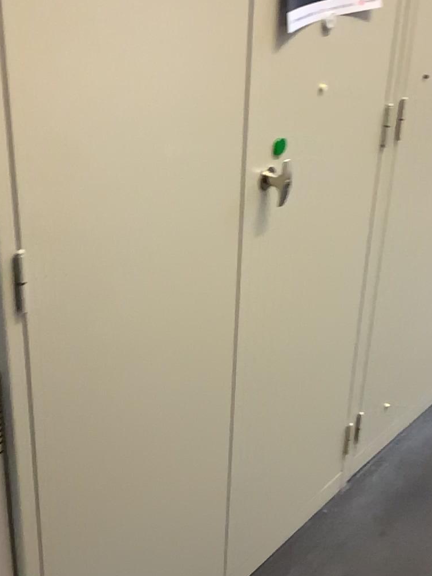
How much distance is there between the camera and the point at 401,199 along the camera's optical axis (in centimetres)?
207

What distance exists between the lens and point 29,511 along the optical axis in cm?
138

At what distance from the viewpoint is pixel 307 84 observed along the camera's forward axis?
1572mm

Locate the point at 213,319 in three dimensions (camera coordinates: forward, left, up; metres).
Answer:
(1.60, 0.00, -0.05)

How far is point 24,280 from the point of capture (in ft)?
3.97

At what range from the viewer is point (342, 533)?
2154mm

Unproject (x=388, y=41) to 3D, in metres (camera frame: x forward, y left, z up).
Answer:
(1.77, -0.34, 0.49)

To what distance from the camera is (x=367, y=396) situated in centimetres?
227

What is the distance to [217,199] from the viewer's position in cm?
149

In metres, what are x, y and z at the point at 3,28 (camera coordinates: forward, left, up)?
(1.05, 0.25, 0.30)

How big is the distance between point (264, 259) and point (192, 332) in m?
0.21

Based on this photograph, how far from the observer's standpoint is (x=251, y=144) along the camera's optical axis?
151 cm

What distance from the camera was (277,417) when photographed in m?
1.93
